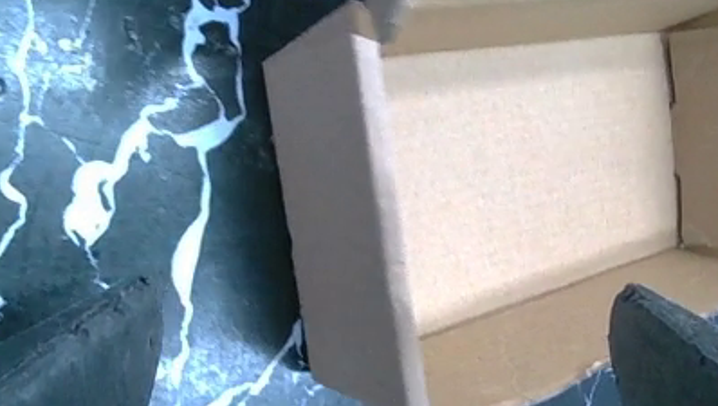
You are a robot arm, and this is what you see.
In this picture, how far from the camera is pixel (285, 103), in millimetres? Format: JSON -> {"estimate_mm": 205}
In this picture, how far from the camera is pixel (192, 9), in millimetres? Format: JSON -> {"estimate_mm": 205}
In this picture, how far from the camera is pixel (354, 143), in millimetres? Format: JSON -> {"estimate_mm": 178}
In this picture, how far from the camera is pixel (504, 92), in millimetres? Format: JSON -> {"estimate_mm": 262}
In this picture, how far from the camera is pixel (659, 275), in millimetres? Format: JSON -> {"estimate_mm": 284}
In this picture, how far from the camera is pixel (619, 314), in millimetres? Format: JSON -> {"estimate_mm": 142}
